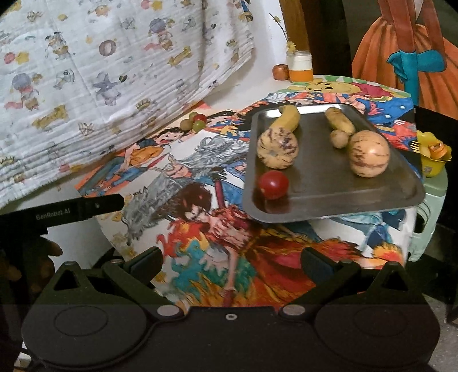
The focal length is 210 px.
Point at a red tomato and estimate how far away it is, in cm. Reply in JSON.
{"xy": [273, 183], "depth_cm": 20.7}
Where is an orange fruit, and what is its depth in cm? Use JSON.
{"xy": [280, 72], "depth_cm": 61.6}
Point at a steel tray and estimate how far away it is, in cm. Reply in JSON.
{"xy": [357, 189], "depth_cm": 20.2}
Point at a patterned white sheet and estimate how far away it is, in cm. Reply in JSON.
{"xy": [100, 71], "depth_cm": 29.4}
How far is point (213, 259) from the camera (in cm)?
18.1
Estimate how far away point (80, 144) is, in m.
0.326
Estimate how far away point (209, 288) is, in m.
0.162
